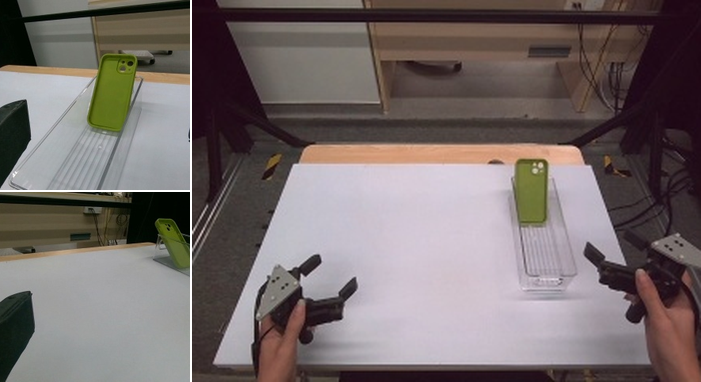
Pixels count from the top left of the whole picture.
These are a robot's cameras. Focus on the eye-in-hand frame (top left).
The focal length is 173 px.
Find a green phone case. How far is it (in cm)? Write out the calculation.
Position in the image: (111, 92)
Edge pixels: (104, 129), (121, 54)
Size in pixels = √((121 - 104)² + (129 - 54)²) = 77 px
True size ≈ 15.3 cm
Depth = focal length · true size / size in pixels = 173 · 15.3 / 77 = 34.4 cm
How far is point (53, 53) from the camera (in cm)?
183.8
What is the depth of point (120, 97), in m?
0.33
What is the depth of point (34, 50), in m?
1.91
